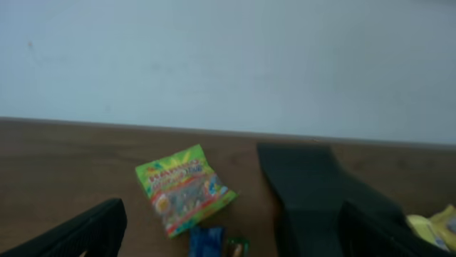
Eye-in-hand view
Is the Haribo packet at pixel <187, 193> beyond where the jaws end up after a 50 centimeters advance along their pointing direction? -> no
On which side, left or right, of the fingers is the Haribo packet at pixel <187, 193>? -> left
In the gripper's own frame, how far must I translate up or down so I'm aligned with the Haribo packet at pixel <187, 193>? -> down: 22.3 centimeters
